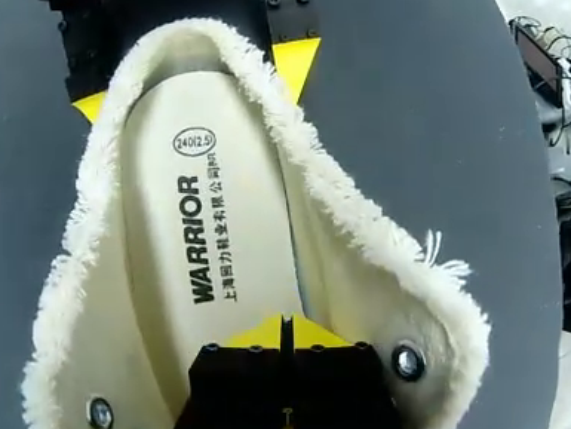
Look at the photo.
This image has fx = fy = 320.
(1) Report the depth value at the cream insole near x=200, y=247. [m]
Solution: 0.112m.
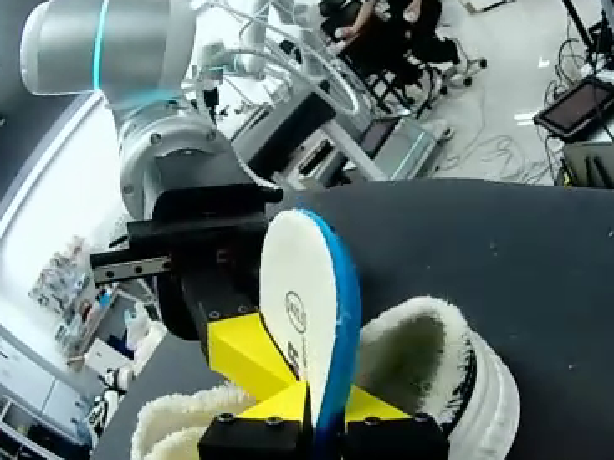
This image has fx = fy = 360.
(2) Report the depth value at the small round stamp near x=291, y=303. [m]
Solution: 0.113m.
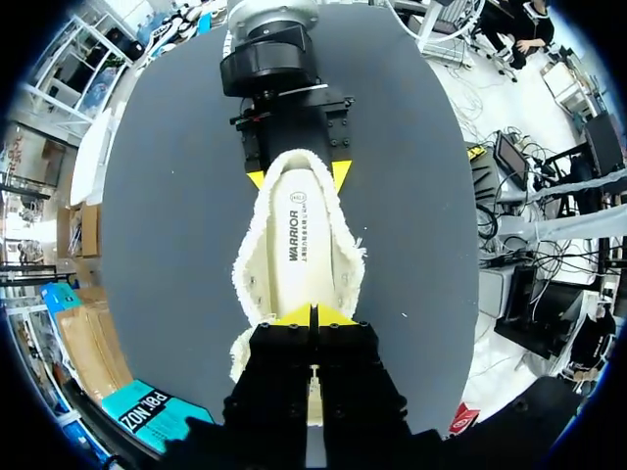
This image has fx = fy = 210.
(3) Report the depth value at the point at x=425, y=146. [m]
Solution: 0.226m.
